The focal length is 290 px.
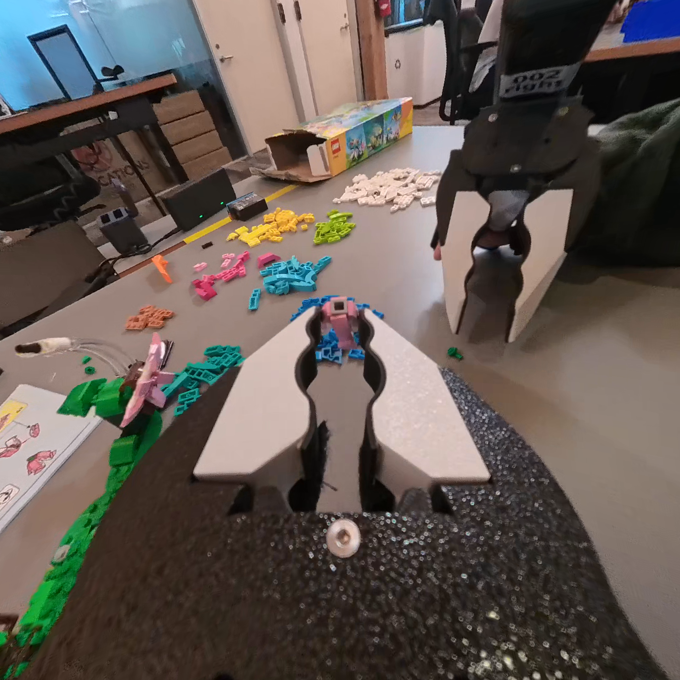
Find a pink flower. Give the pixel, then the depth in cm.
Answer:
(147, 383), 17.0 cm

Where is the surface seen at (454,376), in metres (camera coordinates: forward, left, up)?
(0.092, -0.037, -0.012)

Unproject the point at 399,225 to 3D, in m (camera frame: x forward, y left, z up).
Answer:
(0.363, -0.076, 0.146)

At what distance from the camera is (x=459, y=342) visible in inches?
8.70

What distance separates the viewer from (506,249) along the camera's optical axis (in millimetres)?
289

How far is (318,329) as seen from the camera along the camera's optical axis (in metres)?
0.124

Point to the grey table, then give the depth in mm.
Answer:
(551, 404), 176 mm

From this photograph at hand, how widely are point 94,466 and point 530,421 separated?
0.979 ft

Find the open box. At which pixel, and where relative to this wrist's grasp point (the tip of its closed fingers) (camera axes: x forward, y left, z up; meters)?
[342, 143], offset (0.361, -0.004, 0.338)

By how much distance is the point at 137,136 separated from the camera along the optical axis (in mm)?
3018

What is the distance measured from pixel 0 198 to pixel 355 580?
2.543 metres

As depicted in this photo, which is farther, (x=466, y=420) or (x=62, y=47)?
(x=62, y=47)

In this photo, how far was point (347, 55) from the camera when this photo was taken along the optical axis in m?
4.027

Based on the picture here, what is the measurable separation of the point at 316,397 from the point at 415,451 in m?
0.148

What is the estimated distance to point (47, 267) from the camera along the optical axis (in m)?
0.435

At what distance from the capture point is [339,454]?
0.590ft

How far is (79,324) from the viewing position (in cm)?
34.4

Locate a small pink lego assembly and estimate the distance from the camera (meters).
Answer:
[340, 323], 0.141 meters

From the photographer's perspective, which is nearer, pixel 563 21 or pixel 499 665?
pixel 499 665

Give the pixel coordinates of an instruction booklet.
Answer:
(37,441)

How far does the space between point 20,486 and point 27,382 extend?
5.20 inches

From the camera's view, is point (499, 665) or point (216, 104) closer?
point (499, 665)
